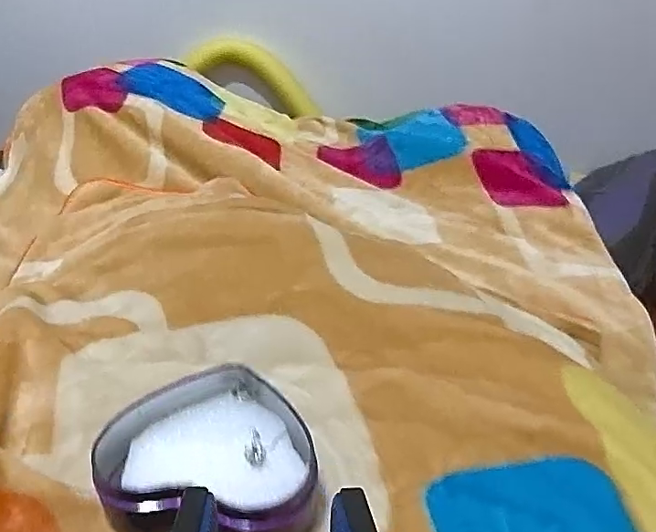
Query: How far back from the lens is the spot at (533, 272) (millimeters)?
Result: around 563 millimeters
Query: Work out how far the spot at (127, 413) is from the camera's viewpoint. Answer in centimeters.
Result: around 25.0 centimeters
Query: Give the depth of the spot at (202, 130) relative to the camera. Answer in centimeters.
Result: around 65.2 centimeters
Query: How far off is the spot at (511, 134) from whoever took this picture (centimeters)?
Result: around 73.7 centimeters
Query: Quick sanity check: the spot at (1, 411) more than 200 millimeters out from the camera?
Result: yes
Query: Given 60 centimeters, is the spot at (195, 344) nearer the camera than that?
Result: yes
